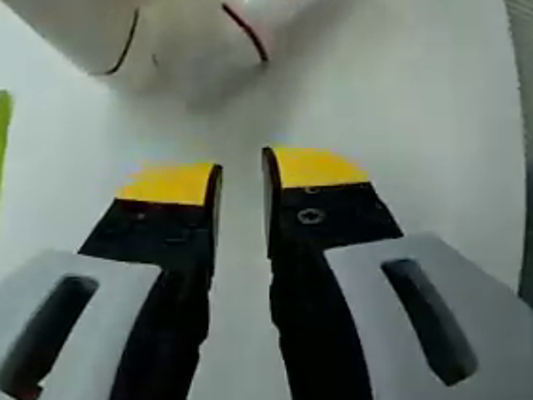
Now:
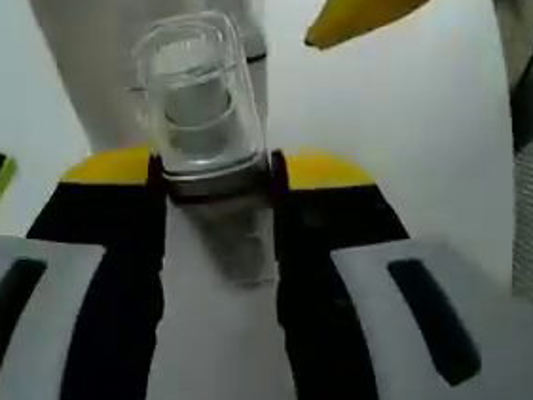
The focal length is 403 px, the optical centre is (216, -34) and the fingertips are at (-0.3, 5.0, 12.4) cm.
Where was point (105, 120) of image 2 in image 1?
[68, 26]
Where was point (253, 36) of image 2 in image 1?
out of view
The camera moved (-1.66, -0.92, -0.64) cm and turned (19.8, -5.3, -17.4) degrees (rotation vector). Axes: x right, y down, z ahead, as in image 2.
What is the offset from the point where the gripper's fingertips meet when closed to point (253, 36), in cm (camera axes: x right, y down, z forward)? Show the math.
Same point in image 1: out of view, so can't triangulate
Depth by eye ≈ 16.1 cm
Right of the camera = (x - centre x) × depth / focal length = (253 - 216) × 16.1 / 403 = 1.5 cm
Down from the camera = (y - centre y) × depth / focal length = (36 - (-34)) × 16.1 / 403 = 2.8 cm
Offset = (right, down, depth) - fingertips = (1.5, 2.8, 16.1) - (-0.3, 5.0, 12.4) = (1.8, -2.2, 3.7) cm
If I closed now, would that point be between the fingertips? no
